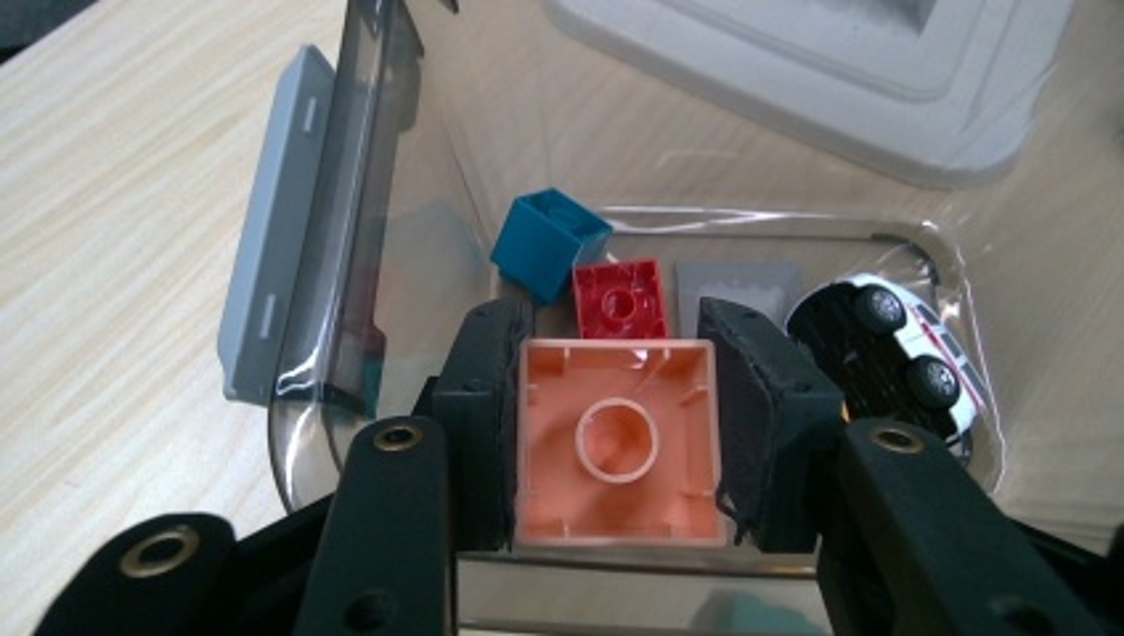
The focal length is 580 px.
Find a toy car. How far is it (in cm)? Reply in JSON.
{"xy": [886, 351], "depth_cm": 19.0}
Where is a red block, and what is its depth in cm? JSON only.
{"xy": [618, 295], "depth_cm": 21.1}
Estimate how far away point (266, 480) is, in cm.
22.0
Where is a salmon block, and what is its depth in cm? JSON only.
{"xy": [618, 441], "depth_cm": 9.1}
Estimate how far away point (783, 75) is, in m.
0.27
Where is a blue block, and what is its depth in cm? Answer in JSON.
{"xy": [552, 242], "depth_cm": 21.2}
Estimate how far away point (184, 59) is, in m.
0.29
